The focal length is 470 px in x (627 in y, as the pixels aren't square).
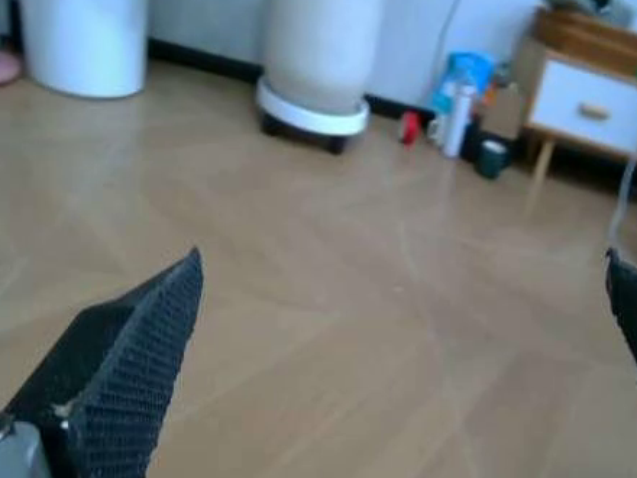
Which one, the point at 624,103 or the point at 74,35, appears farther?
the point at 624,103

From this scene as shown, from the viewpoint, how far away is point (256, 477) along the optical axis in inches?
26.30

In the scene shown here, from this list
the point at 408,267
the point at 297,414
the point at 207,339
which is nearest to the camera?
the point at 297,414

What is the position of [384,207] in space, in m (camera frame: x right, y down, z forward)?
(0.200, -0.070, 1.397)

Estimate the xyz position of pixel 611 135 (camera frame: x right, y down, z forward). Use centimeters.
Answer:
(117.4, -31.1, 178.6)

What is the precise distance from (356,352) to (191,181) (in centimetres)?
61.8

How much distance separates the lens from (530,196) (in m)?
1.75

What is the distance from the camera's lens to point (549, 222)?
5.237 ft

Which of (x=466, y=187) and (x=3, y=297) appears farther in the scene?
(x=466, y=187)

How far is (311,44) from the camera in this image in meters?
1.48

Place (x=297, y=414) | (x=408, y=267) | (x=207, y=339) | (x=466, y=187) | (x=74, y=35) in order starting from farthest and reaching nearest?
(x=466, y=187) → (x=74, y=35) → (x=408, y=267) → (x=207, y=339) → (x=297, y=414)

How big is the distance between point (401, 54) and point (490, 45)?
38.7 centimetres

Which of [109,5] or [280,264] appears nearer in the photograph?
[280,264]

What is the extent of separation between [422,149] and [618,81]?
0.77m

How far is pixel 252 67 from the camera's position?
202.2cm

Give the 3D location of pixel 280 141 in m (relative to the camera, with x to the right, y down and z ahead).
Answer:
(-0.126, -0.247, 1.612)

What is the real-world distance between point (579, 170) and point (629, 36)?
563 mm

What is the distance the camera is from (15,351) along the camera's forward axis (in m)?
0.75

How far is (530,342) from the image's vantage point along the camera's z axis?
3.434ft

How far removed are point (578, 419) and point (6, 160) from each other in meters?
1.35

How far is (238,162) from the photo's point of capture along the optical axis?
56.16 inches

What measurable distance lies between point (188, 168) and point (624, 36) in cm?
161.6

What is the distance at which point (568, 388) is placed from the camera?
953mm
